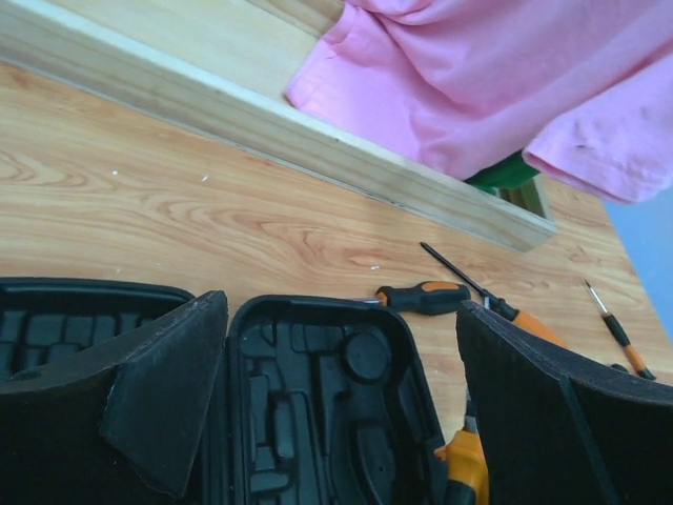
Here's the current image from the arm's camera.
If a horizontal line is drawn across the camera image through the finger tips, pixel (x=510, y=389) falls below it.
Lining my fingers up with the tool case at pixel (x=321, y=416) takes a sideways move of 1.4 centimeters left.
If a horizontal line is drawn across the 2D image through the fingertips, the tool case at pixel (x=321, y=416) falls below it.
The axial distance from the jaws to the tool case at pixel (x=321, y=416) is 1.1 centimeters.
